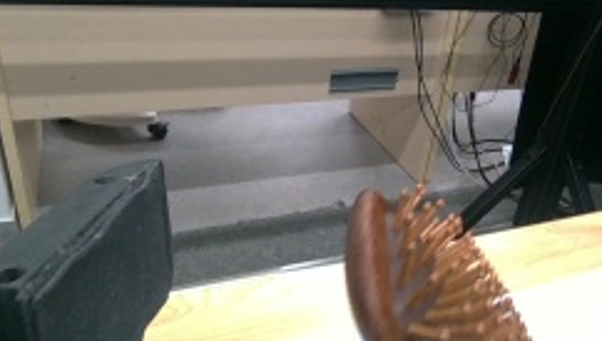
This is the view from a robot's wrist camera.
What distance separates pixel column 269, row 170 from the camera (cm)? 178.3 cm
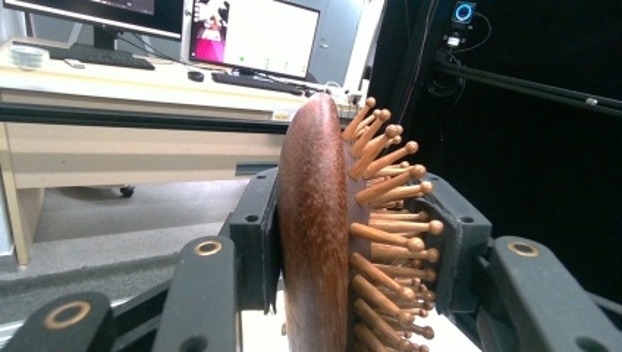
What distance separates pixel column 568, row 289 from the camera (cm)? 5.8 cm
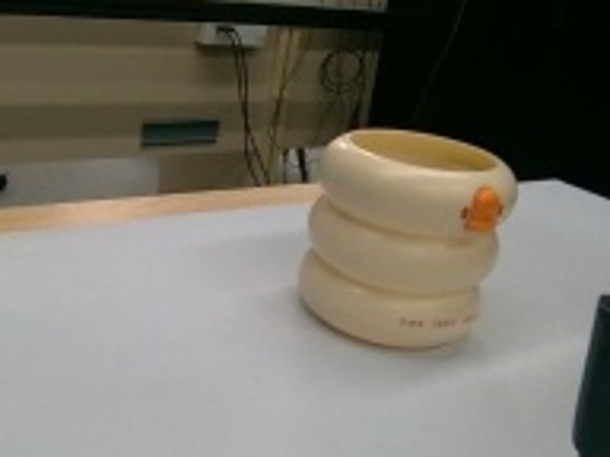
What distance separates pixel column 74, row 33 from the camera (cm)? 142.6 cm
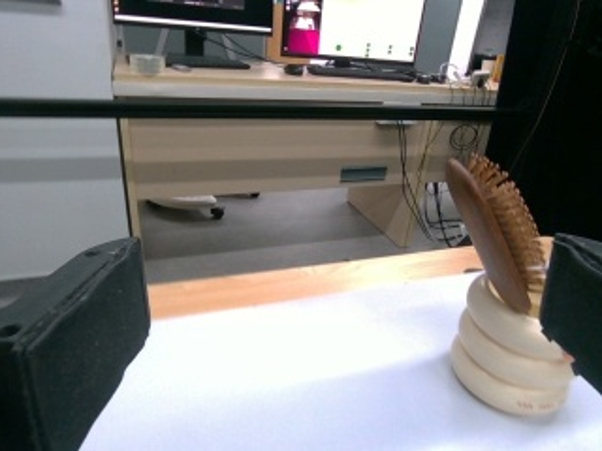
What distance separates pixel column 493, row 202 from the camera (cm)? 28.7 cm
